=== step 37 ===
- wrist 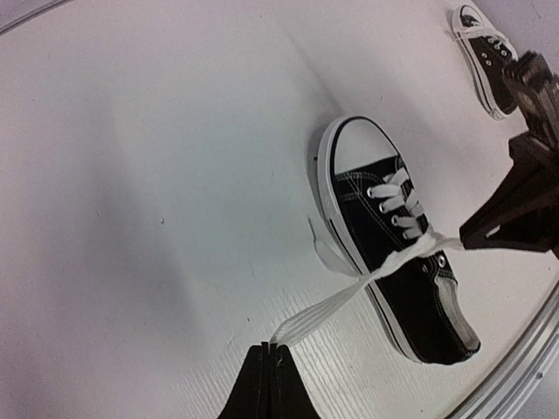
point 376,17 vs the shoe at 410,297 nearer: the shoe at 410,297
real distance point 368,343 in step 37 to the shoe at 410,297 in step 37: 61 millimetres
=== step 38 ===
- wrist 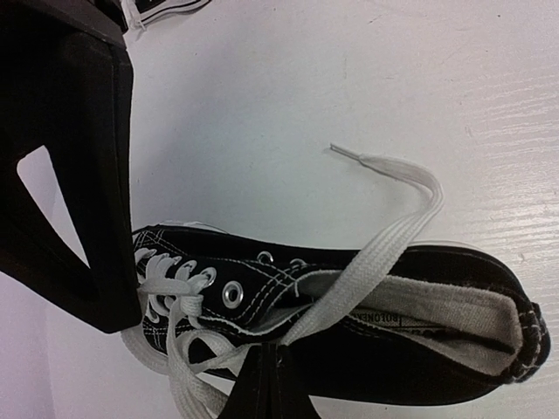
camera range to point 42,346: 419 millimetres
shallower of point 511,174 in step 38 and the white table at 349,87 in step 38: point 511,174 in step 38
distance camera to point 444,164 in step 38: 120 millimetres
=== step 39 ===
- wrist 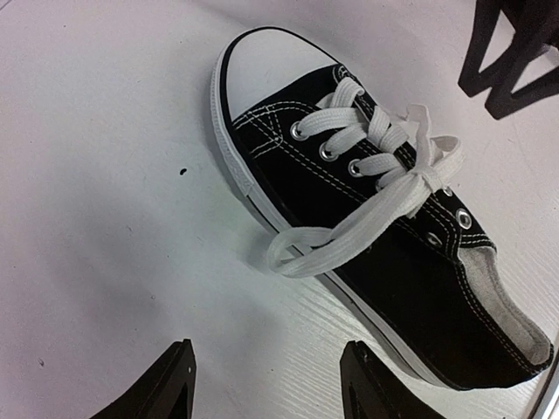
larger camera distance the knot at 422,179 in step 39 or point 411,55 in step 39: point 411,55 in step 39
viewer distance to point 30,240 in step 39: 148 millimetres
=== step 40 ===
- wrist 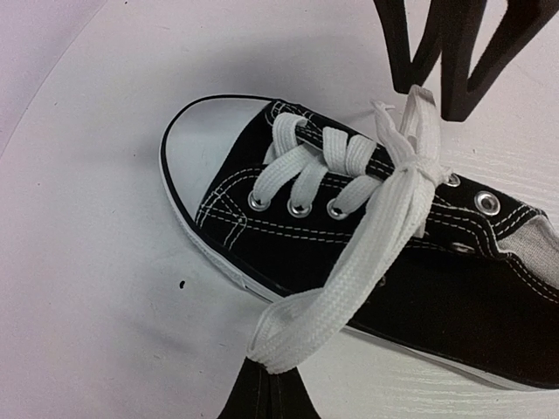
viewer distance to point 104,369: 148 millimetres
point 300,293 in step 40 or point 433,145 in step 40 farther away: point 300,293 in step 40
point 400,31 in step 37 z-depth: 374 millimetres
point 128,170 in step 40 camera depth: 201 millimetres
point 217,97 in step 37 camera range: 287 millimetres
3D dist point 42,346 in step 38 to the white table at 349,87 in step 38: 662 millimetres
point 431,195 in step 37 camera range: 303 millimetres
